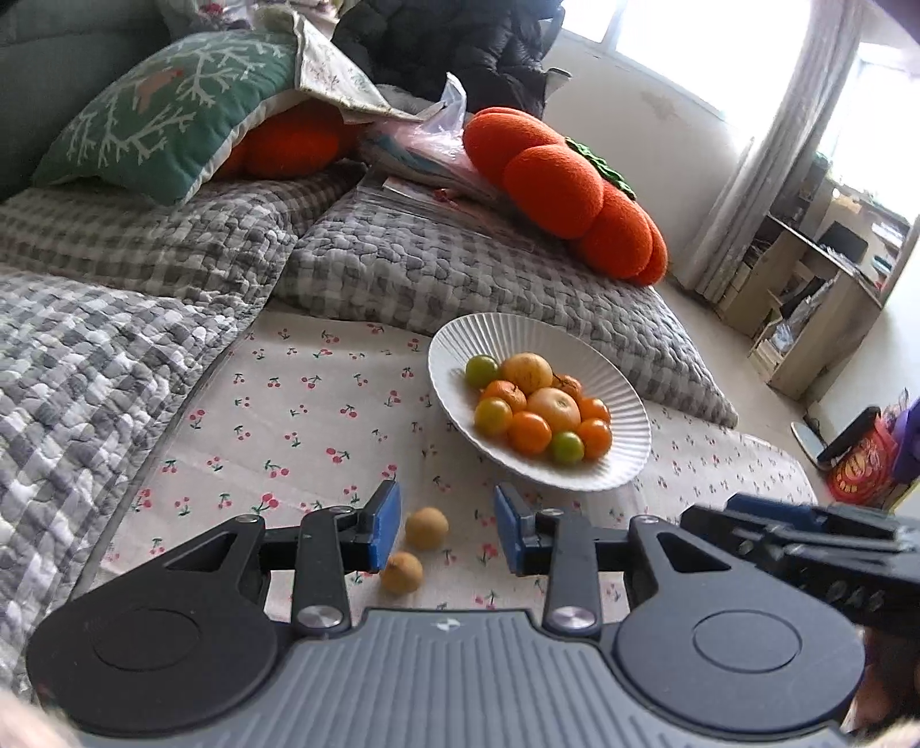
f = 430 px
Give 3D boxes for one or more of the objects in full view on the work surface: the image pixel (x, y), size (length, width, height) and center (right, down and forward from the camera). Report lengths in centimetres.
- brown round fruit: [426, 529], [2.6, 2.1, 2.2], [-2.2, 10.1, 26.2] cm

